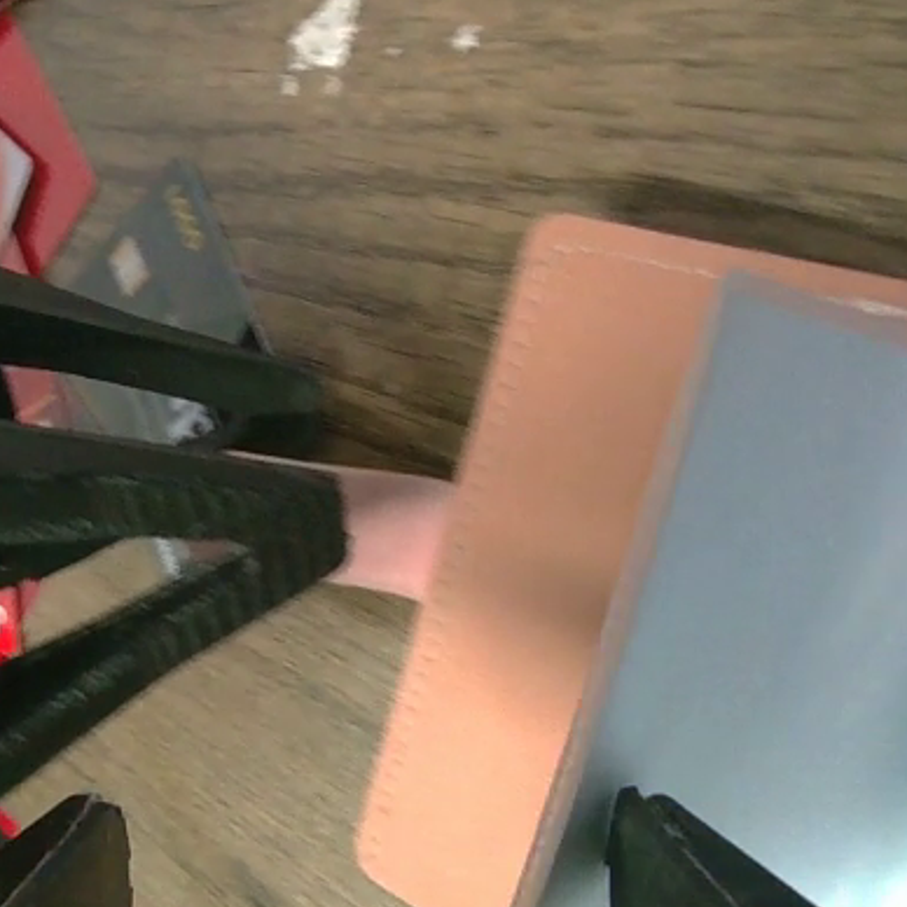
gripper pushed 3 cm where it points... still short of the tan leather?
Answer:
Yes.
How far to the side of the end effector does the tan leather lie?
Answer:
3.0 cm right.
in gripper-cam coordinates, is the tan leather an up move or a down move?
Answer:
Up.
